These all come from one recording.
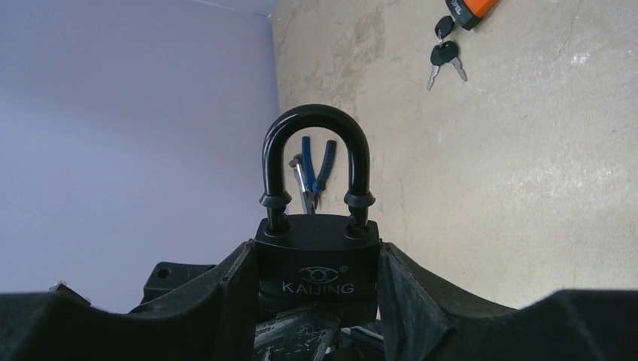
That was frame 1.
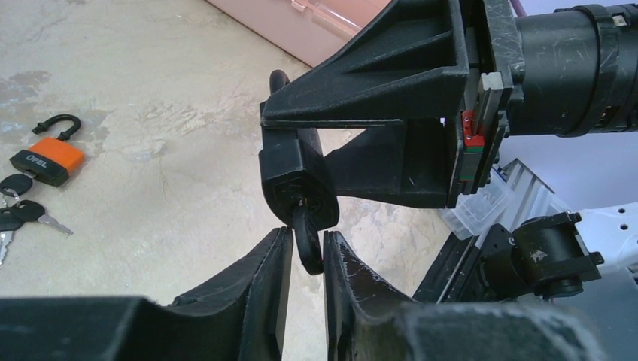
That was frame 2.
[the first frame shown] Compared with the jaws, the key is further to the right in the image.
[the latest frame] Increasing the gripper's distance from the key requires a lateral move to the right.
